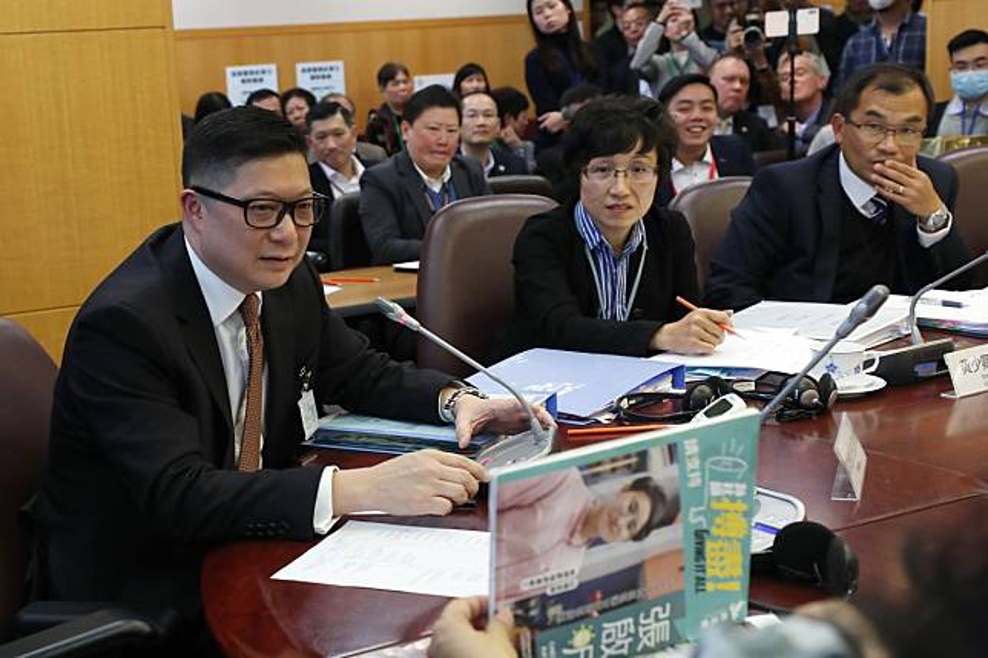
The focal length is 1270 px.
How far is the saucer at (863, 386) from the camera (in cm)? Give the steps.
Edge pixels: (837, 392), (885, 381)
Physical size across the line of sight ≈ 8.8 cm
Size in the image = √((885 − 837)² + (392 − 381)²) = 49 px
Distance from the camera = focal length × physical size ÷ size in the image = 1270 × 8.8 ÷ 49 = 228.1 cm
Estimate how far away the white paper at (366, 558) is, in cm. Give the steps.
Edge pixels: (272, 575), (487, 593)
Physical size across the line of sight ≈ 26.3 cm
Size in the image = √((487 − 272)² + (593 − 575)²) = 216 px
Distance from the camera = focal length × physical size ÷ size in the image = 1270 × 26.3 ÷ 216 = 154.6 cm
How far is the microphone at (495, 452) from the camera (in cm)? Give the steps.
Edge pixels: (383, 298), (528, 461)
Physical size across the line of sight ≈ 32.7 cm
Size in the image = √((528 − 383)² + (461 − 298)²) = 218 px
Distance from the camera = focal length × physical size ÷ size in the image = 1270 × 32.7 ÷ 218 = 190.5 cm
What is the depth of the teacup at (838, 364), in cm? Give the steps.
Edge pixels: (810, 371), (873, 371)
Physical size across the line of sight ≈ 11.1 cm
Size in the image = 873 − 810 = 63 px
Distance from the camera = focal length × physical size ÷ size in the image = 1270 × 11.1 ÷ 63 = 223.8 cm
